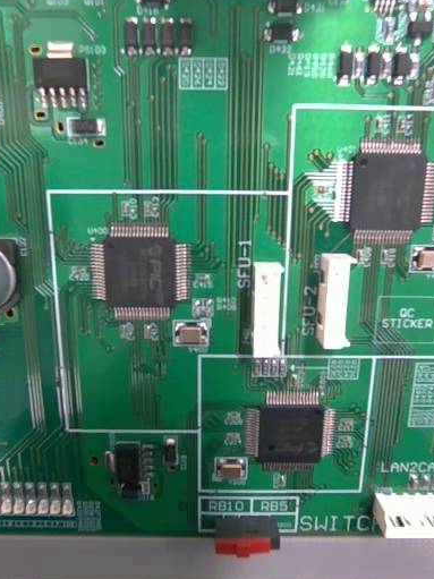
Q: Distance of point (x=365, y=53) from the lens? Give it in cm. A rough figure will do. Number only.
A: 6
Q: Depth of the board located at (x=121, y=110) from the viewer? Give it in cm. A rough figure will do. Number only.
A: 6
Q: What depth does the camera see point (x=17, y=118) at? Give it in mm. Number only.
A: 57
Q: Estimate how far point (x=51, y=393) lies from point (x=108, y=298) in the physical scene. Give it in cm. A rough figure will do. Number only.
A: 2
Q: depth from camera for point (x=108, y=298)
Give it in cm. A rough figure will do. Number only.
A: 6
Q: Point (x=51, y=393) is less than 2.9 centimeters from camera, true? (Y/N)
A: N
